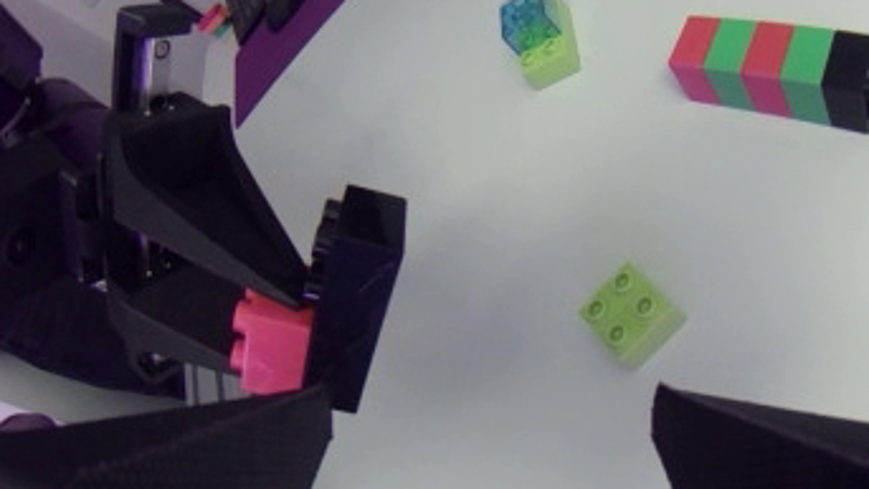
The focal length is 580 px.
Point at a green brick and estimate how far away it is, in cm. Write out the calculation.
Location: (632, 317)
Edges: (601, 287), (660, 346)
Span in the image = sqrt((660 - 601)**2 + (346 - 287)**2) = 83 px
Actual span ~ 3.6 cm
Depth = focal length * actual span / span in the image = 580 * 3.6 / 83 = 25.2 cm
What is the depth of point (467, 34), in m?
0.426
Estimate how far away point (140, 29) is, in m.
0.148
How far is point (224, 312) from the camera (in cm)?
19.4
